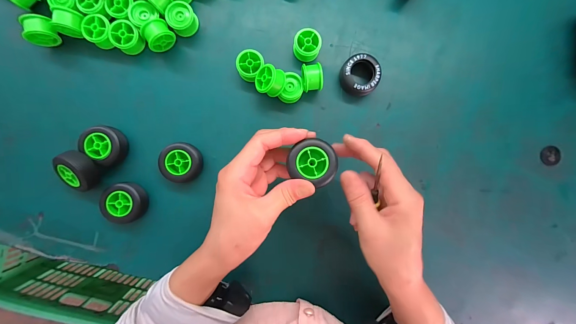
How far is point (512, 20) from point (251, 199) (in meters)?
0.433

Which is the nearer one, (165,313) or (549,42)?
(165,313)

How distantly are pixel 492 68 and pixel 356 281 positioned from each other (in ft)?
1.129

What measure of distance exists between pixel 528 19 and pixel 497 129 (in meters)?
0.157

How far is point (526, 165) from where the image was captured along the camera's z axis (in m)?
0.339

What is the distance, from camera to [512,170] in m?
0.340

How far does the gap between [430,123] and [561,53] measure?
0.673 feet

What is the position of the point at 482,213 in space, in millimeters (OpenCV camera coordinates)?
(275, 72, 342)

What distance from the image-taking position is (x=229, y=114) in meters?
0.322

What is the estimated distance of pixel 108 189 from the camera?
0.972 ft

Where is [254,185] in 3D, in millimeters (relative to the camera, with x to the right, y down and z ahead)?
(-35, 25, 253)

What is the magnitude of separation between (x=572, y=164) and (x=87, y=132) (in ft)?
2.090

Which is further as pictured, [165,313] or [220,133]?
[220,133]

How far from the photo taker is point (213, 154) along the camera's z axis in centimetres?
31.8

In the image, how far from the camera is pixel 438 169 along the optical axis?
1.100 ft

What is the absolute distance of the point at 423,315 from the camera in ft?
0.757

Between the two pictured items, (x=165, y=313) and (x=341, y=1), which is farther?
(x=341, y=1)

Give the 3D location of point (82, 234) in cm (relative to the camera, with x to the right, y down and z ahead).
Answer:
(-26.3, 9.3, 31.1)

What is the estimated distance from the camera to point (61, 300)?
0.633 m

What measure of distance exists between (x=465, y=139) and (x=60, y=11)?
53.5 cm

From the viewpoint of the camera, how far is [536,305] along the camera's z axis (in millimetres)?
335
